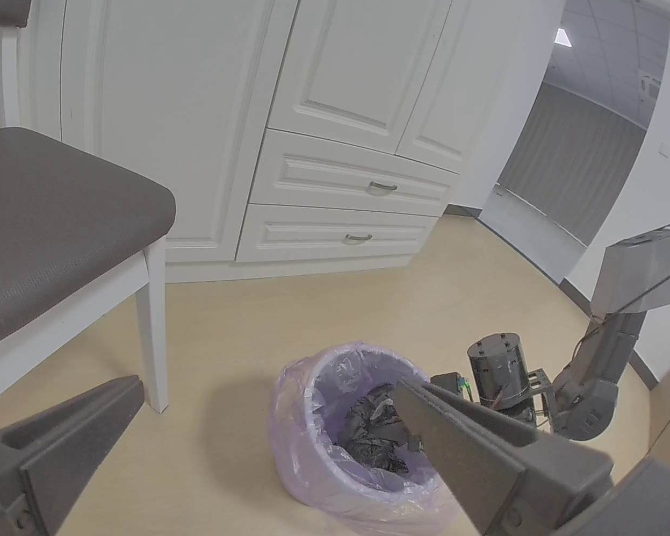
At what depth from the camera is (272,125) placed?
1.723 feet

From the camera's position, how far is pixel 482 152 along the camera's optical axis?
198.7 centimetres

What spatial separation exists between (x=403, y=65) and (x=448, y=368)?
0.859m

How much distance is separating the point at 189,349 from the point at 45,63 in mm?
633

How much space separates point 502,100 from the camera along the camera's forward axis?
69.12 inches

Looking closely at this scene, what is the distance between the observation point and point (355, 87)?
567 mm

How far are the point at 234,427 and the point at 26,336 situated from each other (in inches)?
17.58

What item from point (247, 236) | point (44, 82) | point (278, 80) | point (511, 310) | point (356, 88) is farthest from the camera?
point (511, 310)

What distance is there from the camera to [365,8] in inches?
17.63

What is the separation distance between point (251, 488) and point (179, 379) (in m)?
0.257

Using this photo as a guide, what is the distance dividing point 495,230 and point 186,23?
2716mm

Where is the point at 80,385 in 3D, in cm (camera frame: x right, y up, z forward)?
(-46.9, -24.5, 37.1)

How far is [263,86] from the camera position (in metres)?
0.459

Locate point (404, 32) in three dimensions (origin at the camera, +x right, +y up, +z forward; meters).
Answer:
(0.193, 0.537, 0.528)

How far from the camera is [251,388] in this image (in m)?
0.554

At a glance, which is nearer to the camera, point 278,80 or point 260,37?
point 260,37

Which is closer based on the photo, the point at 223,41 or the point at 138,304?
the point at 138,304

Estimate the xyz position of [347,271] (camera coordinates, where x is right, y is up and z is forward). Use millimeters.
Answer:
(46, -14, 1035)

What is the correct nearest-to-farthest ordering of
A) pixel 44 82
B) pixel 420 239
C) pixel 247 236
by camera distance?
pixel 44 82
pixel 247 236
pixel 420 239

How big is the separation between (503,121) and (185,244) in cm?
237.5

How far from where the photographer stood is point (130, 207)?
175 millimetres

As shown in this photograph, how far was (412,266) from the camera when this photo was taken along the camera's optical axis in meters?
1.278

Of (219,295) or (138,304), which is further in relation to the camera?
(219,295)
